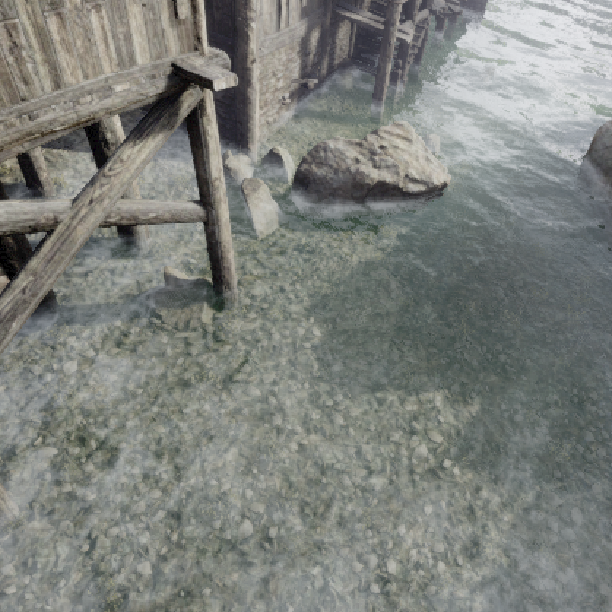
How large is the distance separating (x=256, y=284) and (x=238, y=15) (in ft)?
19.6

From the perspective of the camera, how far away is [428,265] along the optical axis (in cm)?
1112

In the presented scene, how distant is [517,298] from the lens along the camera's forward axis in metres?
10.6

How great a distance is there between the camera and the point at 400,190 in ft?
37.1

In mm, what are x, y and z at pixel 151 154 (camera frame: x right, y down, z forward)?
(-1919, -1934, 6239)

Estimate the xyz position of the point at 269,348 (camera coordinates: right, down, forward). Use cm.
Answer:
(-63, 80, 895)

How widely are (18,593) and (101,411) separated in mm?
2490

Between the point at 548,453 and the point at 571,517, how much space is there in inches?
43.8

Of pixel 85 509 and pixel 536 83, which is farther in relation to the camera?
pixel 536 83

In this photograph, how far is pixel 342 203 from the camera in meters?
11.4

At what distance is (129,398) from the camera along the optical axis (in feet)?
26.2

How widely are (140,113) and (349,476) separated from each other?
11.0 m

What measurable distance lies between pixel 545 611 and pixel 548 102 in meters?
20.0

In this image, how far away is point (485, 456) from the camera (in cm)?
775

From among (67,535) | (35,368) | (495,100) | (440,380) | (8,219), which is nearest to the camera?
(8,219)

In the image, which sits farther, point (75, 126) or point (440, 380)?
point (440, 380)

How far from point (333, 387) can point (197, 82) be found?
17.3ft

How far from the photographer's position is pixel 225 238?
8.38 meters

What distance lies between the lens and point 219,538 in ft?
21.9

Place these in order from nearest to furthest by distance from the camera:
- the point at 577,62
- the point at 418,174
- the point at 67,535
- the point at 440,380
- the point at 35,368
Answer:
the point at 67,535
the point at 35,368
the point at 440,380
the point at 418,174
the point at 577,62

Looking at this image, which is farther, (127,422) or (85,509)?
(127,422)

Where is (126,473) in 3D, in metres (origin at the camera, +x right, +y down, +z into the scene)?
(-2.55, 2.44, 7.17)

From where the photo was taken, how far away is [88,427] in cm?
756
